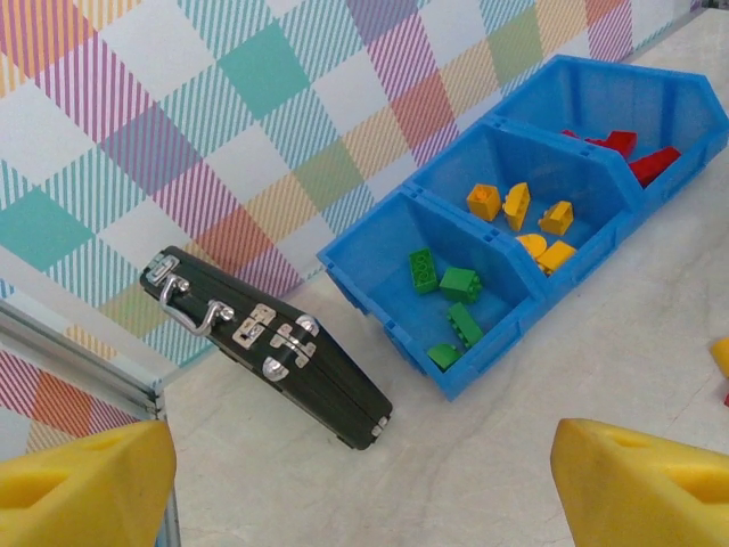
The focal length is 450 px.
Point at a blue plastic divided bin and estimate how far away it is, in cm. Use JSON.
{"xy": [515, 145], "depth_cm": 59.6}
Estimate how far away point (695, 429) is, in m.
0.398
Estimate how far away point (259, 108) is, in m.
0.585
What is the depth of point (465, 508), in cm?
43.8
